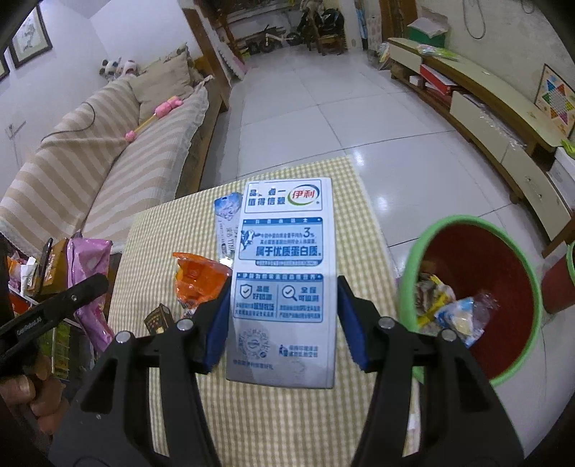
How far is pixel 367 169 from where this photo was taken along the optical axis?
3.197 feet

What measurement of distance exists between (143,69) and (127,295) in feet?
6.525

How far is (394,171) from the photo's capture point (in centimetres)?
92.8

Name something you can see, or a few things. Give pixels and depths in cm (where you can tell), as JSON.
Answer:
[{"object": "orange wrapper", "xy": [196, 280], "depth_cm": 27.4}, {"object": "tiled floor", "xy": [323, 119], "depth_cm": 130.1}, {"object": "low TV cabinet", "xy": [496, 119]}, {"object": "small dark packet", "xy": [158, 318], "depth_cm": 29.1}, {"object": "striped sofa", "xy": [90, 169]}]

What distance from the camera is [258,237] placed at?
0.114 metres

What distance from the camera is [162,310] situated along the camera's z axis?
0.973 ft

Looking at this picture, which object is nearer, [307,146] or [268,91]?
[307,146]

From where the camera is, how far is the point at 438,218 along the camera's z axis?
2.434 feet

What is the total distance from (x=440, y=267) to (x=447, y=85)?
121.7 cm

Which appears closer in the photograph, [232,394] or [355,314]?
[355,314]

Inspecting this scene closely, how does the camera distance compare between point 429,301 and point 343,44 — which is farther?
point 343,44

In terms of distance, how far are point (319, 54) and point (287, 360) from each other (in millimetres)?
3358

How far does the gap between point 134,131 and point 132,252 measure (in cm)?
119.1

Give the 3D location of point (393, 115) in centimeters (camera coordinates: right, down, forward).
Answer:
(68.9, -70.7, 117.3)

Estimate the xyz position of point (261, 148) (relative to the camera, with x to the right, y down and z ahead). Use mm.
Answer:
(-148, -464, 1271)

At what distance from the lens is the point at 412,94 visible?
4.248 ft

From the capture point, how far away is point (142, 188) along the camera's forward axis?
0.677m

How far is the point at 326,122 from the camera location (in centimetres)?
127.5
